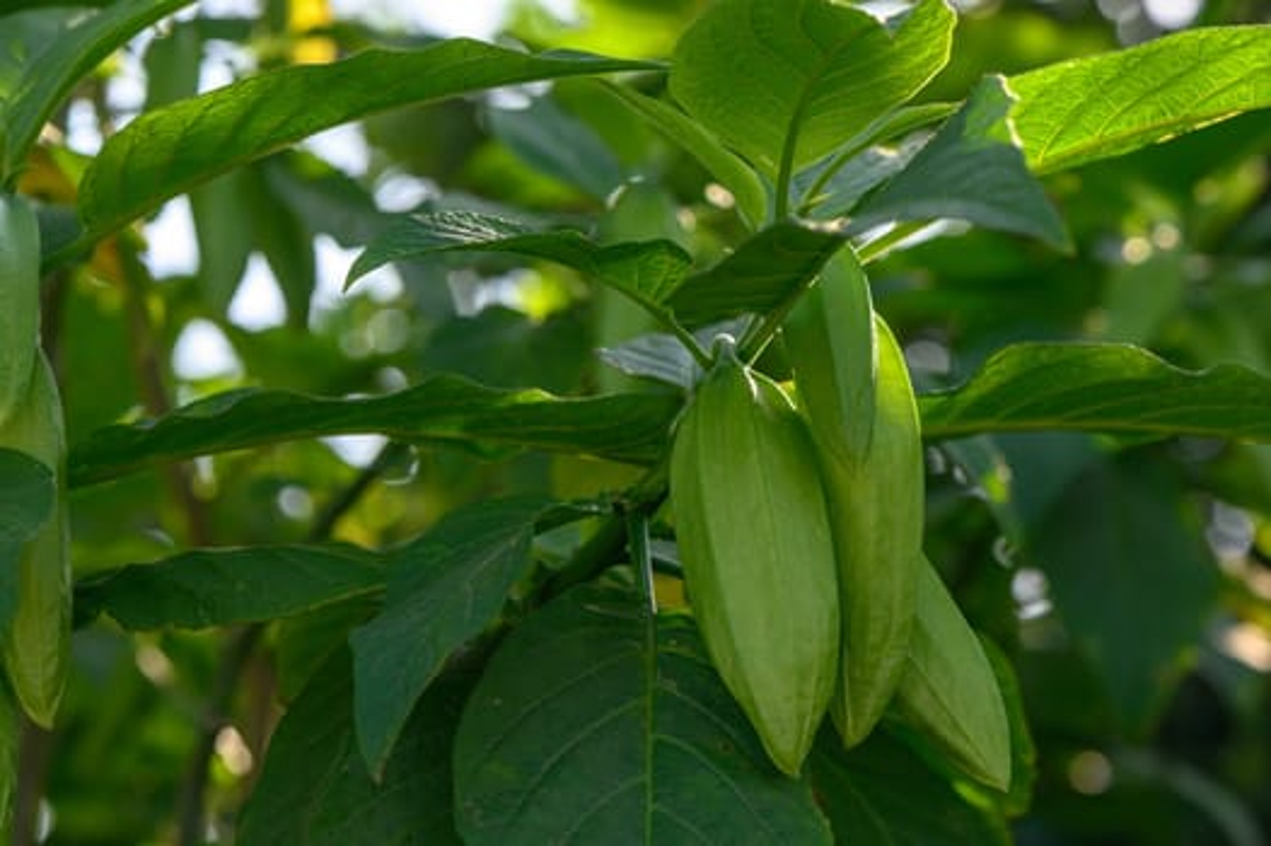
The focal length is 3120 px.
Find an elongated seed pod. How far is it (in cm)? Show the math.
Pixel: (757, 552)
Edges: (723, 354), (796, 774)
Size in the image = sqrt((796 - 723)**2 + (774 - 354)**2) = 426 px
True size ~ 10.0 cm
Depth = focal length * true size / size in the image = 3120 * 10.0 / 426 = 73.2 cm
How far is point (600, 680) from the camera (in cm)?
78.6
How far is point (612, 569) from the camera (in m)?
0.86
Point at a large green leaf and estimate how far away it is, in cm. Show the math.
Pixel: (387, 419)
Edges: (73, 448), (672, 414)
Size in the image = sqrt((672 - 73)**2 + (448 - 414)**2) = 600 px
True size ~ 15.4 cm
Depth = focal length * true size / size in the image = 3120 * 15.4 / 600 = 80.1 cm
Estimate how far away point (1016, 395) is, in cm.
80.1
